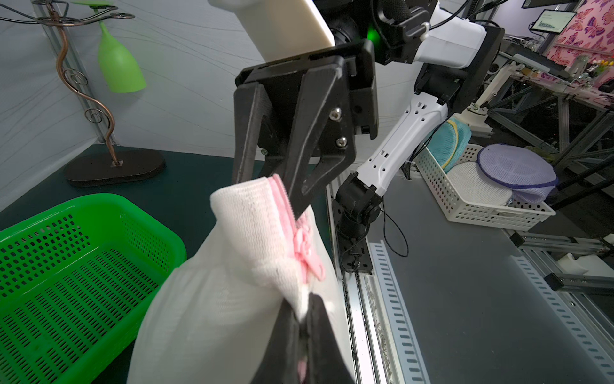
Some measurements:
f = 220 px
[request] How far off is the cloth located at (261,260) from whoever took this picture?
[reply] 0.092 meters.
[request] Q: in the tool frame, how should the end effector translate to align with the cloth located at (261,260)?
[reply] 0.018 meters left, 0.020 meters up.
